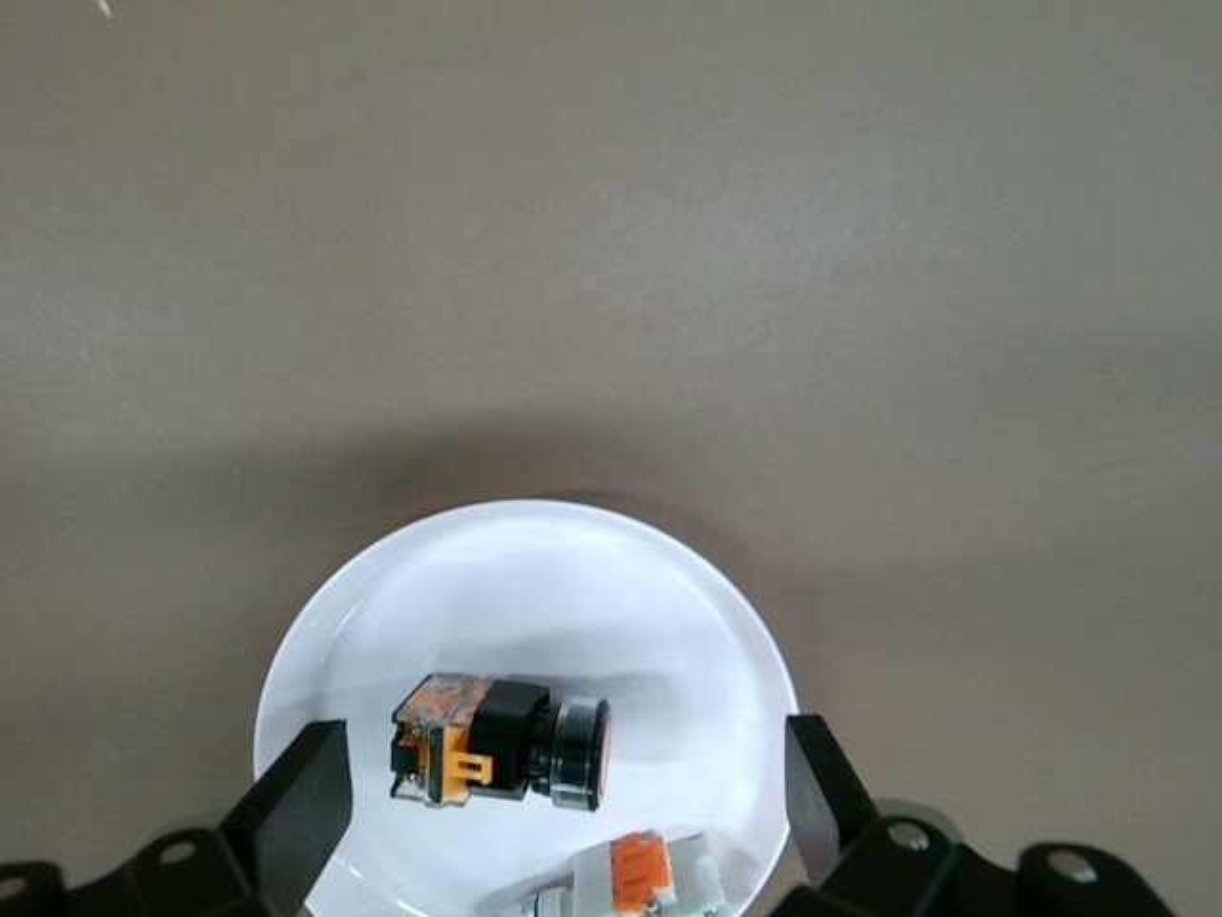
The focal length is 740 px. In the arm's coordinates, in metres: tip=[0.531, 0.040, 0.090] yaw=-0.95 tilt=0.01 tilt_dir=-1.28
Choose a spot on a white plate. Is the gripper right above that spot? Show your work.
White plate: pixel (569, 597)
Going straight down, the gripper lands at: (579, 601)
Offset right in the picture ≈ -0.003 m
Offset up in the picture ≈ 0.002 m
Picture right, in the arm's axes = (cos(yaw), sin(yaw)) = (cos(-0.95), sin(-0.95)) = (0.582, -0.813)
Picture up, in the arm's axes = (-sin(yaw), cos(yaw)) = (0.813, 0.582)
Move = offset right · picture right + offset up · picture up = -0.003 · (0.582, -0.813) + 0.002 · (0.813, 0.582) = (0.000, 0.004) m
Target = tip + move = (0.531, 0.040) + (0.000, 0.004) = (0.531, 0.044) m
Distance to move = √(0.000² + 0.004²) = 0.004 m
Lined up (within 0.02 m)? 0.004 < 0.02, so yes
